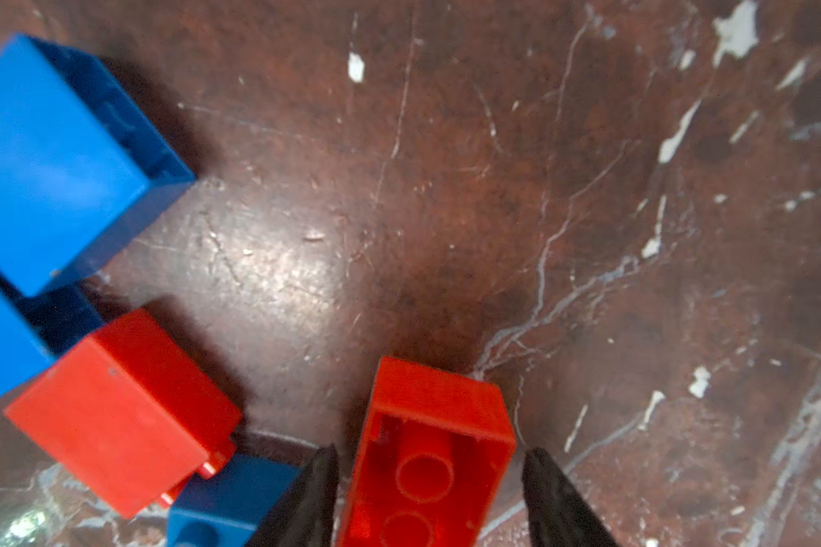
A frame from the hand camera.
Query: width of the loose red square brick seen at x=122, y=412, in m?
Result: Approx. 0.039 m.
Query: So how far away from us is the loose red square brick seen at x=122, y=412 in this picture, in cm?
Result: Approx. 8.4 cm.
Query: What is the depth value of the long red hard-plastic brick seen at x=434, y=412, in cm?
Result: Approx. 7.6 cm.
